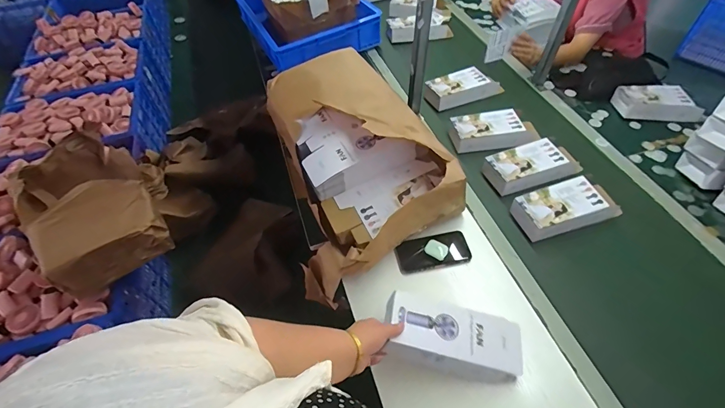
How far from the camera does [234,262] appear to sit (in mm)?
1438

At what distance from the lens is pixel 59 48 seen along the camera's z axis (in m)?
1.77

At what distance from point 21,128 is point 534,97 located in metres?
1.90

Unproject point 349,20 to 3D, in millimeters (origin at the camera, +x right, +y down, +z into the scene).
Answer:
(-46, -645, 1273)

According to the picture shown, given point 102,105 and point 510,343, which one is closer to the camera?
point 510,343

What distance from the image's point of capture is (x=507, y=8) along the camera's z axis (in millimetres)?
1261

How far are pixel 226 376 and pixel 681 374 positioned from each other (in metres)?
0.74

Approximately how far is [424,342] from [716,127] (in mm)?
794

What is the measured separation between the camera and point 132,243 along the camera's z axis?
1.02 meters

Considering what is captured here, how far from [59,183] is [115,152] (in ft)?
0.87

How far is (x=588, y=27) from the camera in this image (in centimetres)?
112.8

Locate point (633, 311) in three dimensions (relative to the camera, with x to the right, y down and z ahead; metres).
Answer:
(0.518, 0.206, 0.689)

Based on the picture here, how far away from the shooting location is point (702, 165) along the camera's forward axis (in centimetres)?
83.9

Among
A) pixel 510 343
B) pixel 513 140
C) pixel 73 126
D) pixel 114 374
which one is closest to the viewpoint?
pixel 114 374

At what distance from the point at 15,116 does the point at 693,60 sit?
3315mm

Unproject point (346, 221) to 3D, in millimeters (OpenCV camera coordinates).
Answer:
(-36, 38, 809)

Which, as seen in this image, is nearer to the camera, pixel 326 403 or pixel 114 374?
pixel 114 374

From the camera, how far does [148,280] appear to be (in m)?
1.35

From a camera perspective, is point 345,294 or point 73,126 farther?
point 73,126

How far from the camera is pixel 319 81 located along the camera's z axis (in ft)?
3.26

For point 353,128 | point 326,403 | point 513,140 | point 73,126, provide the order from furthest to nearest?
point 73,126 → point 513,140 → point 353,128 → point 326,403

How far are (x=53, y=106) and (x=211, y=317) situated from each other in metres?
1.63

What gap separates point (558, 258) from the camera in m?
0.79
